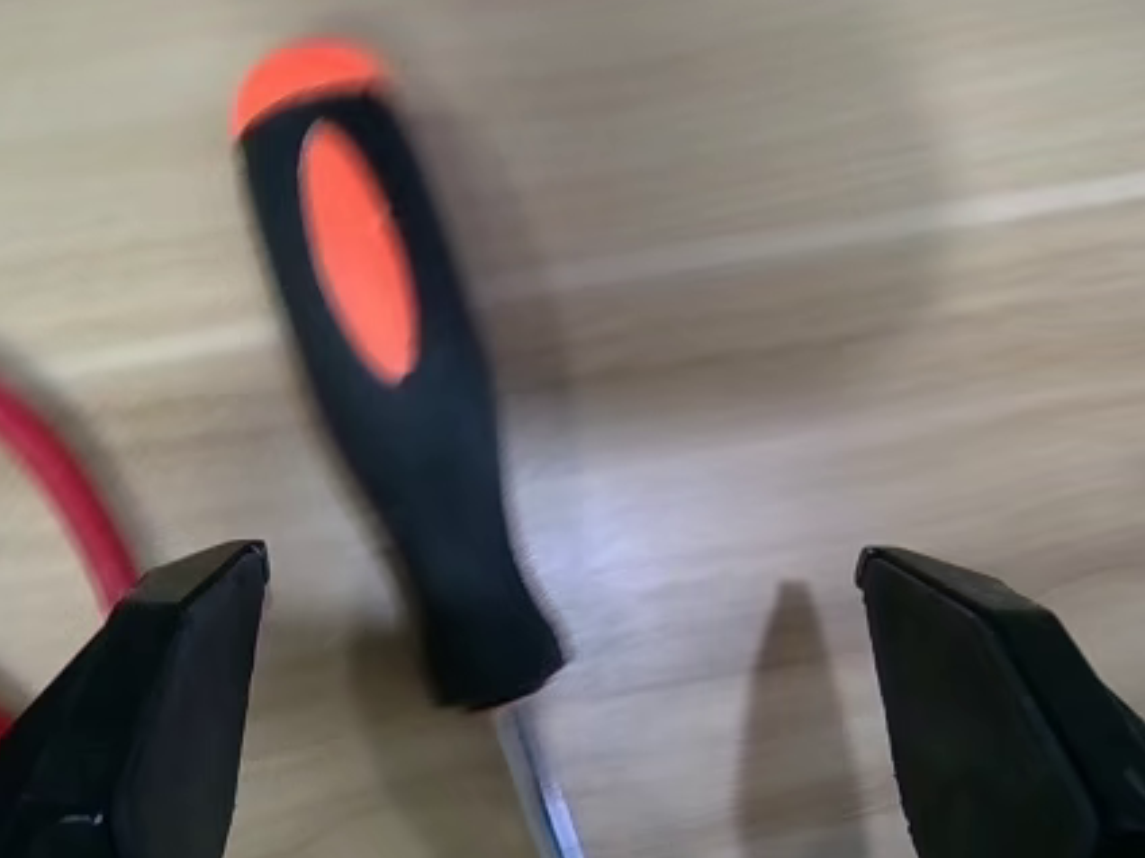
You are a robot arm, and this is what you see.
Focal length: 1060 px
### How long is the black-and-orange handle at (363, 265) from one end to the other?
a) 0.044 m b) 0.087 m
b) 0.087 m

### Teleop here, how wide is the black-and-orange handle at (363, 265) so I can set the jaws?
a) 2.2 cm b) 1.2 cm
a) 2.2 cm

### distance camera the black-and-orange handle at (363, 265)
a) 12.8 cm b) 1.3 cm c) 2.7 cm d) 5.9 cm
a) 12.8 cm

